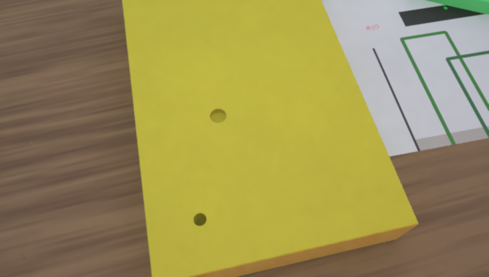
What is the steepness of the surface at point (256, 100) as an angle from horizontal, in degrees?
0
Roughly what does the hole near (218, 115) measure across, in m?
0.01
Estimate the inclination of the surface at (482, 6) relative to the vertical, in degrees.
0
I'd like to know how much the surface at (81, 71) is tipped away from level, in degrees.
0
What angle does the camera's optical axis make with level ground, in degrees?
63
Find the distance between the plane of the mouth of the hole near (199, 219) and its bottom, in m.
0.01
